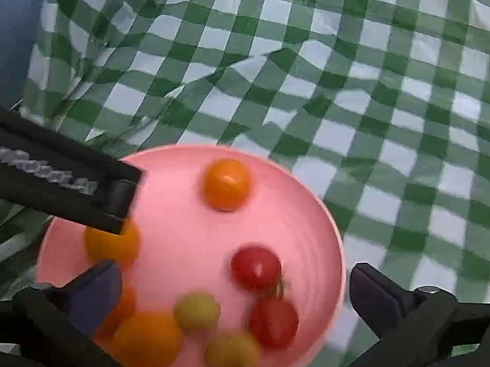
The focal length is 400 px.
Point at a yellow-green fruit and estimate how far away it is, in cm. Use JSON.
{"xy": [197, 310], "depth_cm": 22.6}
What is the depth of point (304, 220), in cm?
27.9
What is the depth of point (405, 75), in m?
0.421
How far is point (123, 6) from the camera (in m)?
0.422
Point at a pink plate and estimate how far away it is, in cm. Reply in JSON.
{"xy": [191, 242], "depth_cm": 27.7}
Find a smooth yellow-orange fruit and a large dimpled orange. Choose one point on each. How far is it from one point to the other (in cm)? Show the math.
Smooth yellow-orange fruit: at (101, 244), depth ≈ 24.5 cm
Large dimpled orange: at (227, 186), depth ≈ 28.2 cm
Gap across the image ≈ 8.8 cm
Depth gap = 28.2 - 24.5 = 3.7 cm
Straight-line distance = √(gap across the image² + depth gap²) = √(8.8² + 3.7²) = 9.5 cm
